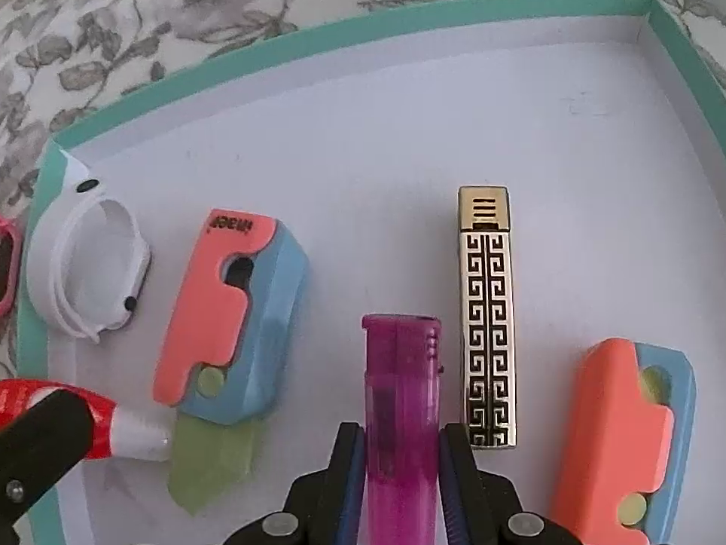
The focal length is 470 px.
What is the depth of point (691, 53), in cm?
13.8
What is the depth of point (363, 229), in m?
0.163
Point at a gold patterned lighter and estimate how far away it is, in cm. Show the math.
Pixel: (486, 268)
Edges: (461, 317), (513, 316)
Apparent span = sqrt((513 - 461)^2 + (317 - 316)^2) = 52 px
Actual span: about 1.5 cm
Depth = focal length * actual span / apparent span = 470 * 1.5 / 52 = 13.6 cm
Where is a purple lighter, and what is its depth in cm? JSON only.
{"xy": [402, 343], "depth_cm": 12.0}
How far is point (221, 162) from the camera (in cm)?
17.9
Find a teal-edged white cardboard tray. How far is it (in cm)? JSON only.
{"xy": [649, 228], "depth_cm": 15.1}
